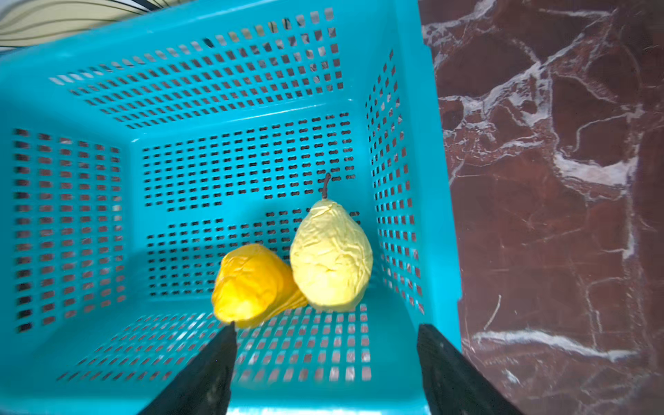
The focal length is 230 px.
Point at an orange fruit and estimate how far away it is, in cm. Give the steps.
Position in the image: (251, 284)
Edge pixels: (236, 249), (266, 320)
Span in the image = √((266 - 236)² + (320 - 249)²) = 77 px
Real span ≈ 6.3 cm
Depth = focal length × real span / span in the image = 230 × 6.3 / 77 = 18.8 cm
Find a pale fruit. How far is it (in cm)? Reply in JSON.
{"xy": [330, 255], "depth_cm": 18.0}
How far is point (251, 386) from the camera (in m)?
0.155
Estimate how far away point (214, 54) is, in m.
0.190
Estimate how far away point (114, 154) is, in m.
0.269
